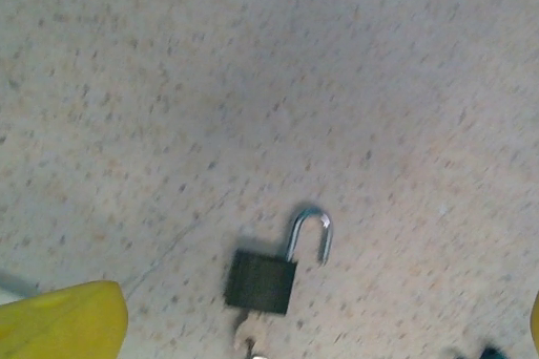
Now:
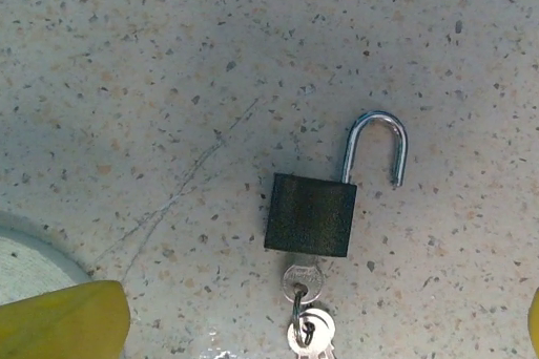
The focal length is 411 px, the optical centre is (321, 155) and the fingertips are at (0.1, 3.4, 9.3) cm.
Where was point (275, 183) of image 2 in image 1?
[237, 256]
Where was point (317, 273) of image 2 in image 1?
[261, 329]
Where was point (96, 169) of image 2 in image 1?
[91, 237]
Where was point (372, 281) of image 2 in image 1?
[300, 337]
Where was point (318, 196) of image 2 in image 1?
[270, 267]
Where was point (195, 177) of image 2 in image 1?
[174, 249]
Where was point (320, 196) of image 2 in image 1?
[271, 268]
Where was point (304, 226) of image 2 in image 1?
[259, 290]
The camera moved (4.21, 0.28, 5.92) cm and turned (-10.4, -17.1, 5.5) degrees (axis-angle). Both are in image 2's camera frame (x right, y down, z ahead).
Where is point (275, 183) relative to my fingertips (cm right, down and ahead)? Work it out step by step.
Same point in image 1: (237, 256)
Lens distortion: small
Corrected for the turn = (237, 256) rotated by (10.4, 17.1, -5.5) degrees = (368, 180)
Parallax in x = 368 - 275 = 93 px
Pixels from centre = 368 - 321 = 47 px
Depth = (focal length · move right - pixels from centre · move ahead) / parallax = (411 · 4.21 - 47 · 5.92) / 93 = (1730.31 - 278.24) / 93 = 1452.07 / 93 = 15.6 cm
Right of the camera = (x - centre x) · depth / focal length = (275 - 321) · 15.6 / 411 = -1.7 cm
Down from the camera = (y - centre y) · depth / focal length = (183 - 155) · 15.6 / 411 = 1.1 cm
From the fingertips = (right, down, depth) - fingertips = (-1.7, 1.1, 15.6) - (0.1, 3.4, 9.3) = (-1.8, -2.3, 6.3) cm
If I closed now, would that point be between the fingertips? no
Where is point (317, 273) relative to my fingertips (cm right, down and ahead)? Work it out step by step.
Same point in image 1: (261, 329)
Lens distortion: small
Corrected for the turn = (261, 329) rotated by (10.4, 17.1, -5.5) degrees = (397, 246)
Parallax in x = 397 - 317 = 80 px
Pixels from centre = 397 - 321 = 76 px
Depth = (focal length · move right - pixels from centre · move ahead) / parallax = (411 · 4.21 - 76 · 5.92) / 80 = (1730.31 - 449.92) / 80 = 1280.39 / 80 = 16.0 cm
Right of the camera = (x - centre x) · depth / focal length = (317 - 321) · 16.0 / 411 = -0.2 cm
Down from the camera = (y - centre y) · depth / focal length = (273 - 155) · 16.0 / 411 = 4.6 cm
From the fingertips = (right, down, depth) - fingertips = (-0.2, 4.6, 16.0) - (0.1, 3.4, 9.3) = (-0.3, 1.2, 6.7) cm
If I closed now, would that point be between the fingertips? no
